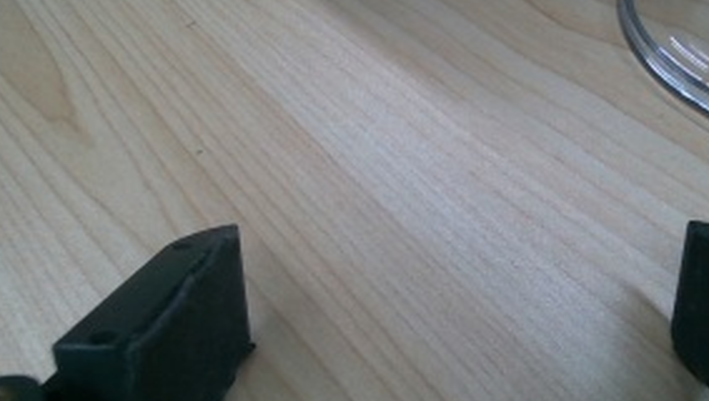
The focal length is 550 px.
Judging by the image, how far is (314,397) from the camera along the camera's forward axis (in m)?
0.097

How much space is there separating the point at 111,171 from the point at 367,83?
61mm

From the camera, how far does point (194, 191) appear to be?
121 mm

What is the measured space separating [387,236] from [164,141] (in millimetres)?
57

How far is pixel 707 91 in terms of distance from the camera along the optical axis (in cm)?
12.1

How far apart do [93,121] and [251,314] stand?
64mm

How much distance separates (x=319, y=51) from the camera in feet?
0.457

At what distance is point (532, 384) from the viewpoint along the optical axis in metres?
0.094

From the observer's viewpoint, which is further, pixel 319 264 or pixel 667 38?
pixel 667 38

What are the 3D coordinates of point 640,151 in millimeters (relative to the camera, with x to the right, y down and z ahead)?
(64, -11, 115)

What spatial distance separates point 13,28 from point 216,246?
0.367 ft

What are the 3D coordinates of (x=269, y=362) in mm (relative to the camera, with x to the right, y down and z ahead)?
(-15, 30, 101)

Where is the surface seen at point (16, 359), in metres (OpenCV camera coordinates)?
(-0.062, 0.030, 0.107)

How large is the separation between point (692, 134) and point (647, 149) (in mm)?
12

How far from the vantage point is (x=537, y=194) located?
0.113m

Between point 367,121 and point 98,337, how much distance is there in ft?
0.259

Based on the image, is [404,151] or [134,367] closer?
[134,367]

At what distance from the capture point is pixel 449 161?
11.9cm

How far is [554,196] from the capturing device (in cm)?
11.2

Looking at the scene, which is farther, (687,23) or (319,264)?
(687,23)

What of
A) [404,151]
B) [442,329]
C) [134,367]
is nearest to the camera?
[134,367]

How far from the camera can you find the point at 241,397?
9.8 centimetres

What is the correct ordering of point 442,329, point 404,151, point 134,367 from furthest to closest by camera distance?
point 404,151
point 442,329
point 134,367
